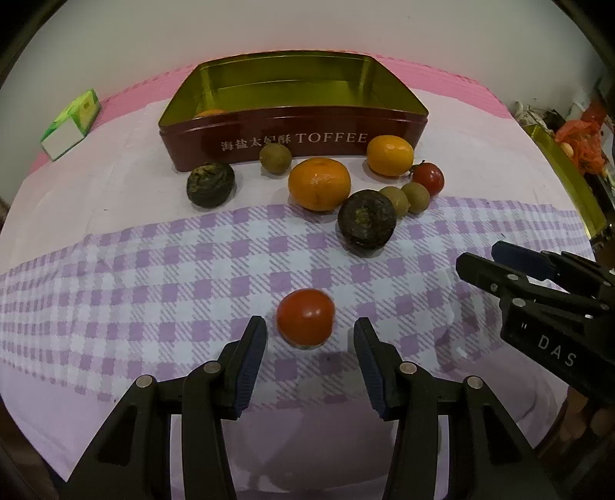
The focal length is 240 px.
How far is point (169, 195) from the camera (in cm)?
16.9
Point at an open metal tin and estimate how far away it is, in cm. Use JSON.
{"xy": [292, 135], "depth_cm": 16.8}
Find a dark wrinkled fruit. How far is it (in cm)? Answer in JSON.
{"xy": [366, 223], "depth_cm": 14.1}
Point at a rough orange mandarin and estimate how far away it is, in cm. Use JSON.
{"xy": [320, 184], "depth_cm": 14.0}
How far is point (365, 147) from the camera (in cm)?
18.7
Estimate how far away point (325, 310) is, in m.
0.113
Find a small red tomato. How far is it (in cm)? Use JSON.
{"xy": [306, 317], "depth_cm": 11.0}
